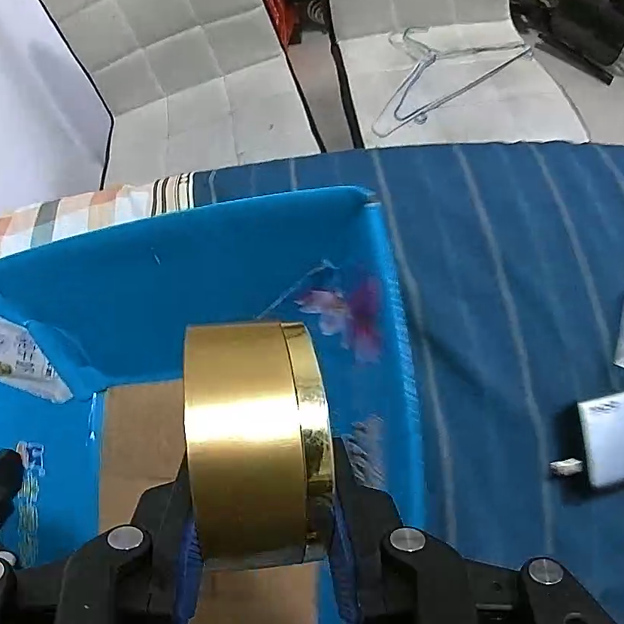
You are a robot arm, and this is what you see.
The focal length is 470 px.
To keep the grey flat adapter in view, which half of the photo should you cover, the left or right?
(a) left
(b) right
a
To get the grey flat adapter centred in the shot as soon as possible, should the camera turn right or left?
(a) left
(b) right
b
